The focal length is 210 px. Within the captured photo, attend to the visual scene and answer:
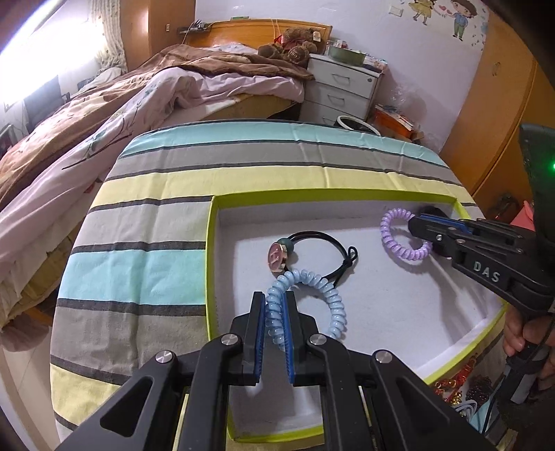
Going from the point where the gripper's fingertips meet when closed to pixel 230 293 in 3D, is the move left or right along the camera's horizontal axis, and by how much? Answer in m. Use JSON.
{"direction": "left", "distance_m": 0.029}

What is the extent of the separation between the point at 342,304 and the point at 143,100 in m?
0.618

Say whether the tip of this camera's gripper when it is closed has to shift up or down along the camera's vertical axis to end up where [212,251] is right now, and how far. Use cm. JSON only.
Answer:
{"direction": "up", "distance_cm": 2.9}

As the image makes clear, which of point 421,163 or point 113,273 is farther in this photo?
point 421,163

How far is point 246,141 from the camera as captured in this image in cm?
24.8

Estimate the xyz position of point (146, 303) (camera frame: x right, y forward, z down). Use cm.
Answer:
(-8.8, 12.2, 4.2)

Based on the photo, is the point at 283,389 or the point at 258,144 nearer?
the point at 283,389

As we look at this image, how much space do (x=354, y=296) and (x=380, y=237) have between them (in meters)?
0.067

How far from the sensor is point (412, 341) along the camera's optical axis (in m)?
0.125

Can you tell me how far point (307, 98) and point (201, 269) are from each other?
50.09 inches

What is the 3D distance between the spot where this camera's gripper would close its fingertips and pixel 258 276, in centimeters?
2.3

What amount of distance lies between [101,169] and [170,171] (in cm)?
35.9

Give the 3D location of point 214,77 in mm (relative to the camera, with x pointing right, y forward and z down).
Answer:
(-240, 634, -658)

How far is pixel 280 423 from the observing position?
0.297ft

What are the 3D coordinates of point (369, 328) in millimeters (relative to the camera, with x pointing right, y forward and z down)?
(66, 130, 60)

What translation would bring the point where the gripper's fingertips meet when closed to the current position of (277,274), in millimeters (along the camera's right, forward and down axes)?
(2, 17, -13)

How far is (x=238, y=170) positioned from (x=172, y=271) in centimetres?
12.7

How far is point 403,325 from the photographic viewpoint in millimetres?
132

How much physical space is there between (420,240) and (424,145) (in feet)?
5.232

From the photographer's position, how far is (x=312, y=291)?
142 mm

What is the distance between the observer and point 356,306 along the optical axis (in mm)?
139

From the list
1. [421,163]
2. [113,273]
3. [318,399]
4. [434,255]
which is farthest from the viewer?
[421,163]

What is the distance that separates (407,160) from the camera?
28.4 cm

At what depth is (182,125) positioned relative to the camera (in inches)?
10.34

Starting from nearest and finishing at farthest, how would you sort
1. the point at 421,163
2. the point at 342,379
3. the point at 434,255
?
the point at 342,379
the point at 434,255
the point at 421,163

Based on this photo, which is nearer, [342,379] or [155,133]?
[342,379]

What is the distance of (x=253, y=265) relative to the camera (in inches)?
5.96
